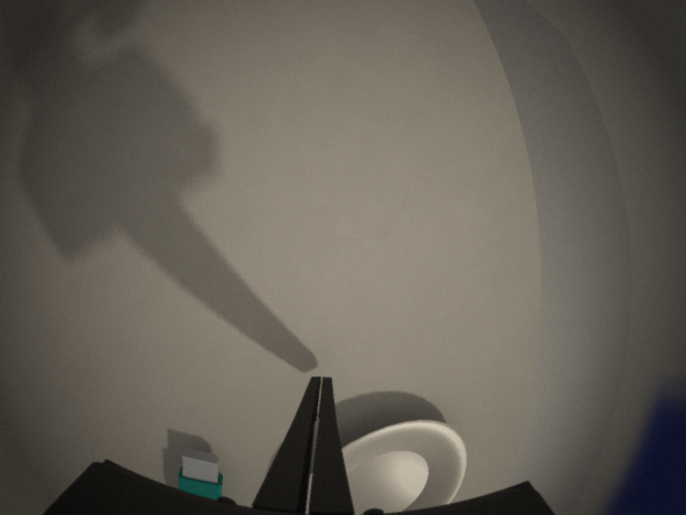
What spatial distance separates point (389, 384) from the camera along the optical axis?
0.528 ft

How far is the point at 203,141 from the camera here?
136mm

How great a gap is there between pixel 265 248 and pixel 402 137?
0.120 meters

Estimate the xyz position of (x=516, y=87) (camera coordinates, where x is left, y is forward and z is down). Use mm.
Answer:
(-1327, 1526, -1303)

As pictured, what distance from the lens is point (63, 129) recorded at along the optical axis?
101 mm

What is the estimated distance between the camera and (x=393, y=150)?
0.572 ft

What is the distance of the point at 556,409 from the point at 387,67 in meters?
2.460

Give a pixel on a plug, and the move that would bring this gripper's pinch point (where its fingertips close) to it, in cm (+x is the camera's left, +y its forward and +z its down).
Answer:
[200, 474], offset (7.1, -3.3, 5.8)

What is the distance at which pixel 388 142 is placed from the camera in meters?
0.174

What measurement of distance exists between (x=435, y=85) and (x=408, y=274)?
0.543 ft

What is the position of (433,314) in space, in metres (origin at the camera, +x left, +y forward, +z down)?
(-0.061, 0.174, 0.038)

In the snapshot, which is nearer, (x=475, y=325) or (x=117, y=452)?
(x=117, y=452)

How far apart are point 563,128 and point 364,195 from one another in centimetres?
280.3

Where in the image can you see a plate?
(405, 467)

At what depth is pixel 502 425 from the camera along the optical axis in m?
0.195

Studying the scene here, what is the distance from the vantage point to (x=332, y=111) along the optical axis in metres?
0.163

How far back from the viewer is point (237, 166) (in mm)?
142

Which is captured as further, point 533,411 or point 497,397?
point 533,411

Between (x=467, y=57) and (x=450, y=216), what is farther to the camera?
(x=467, y=57)
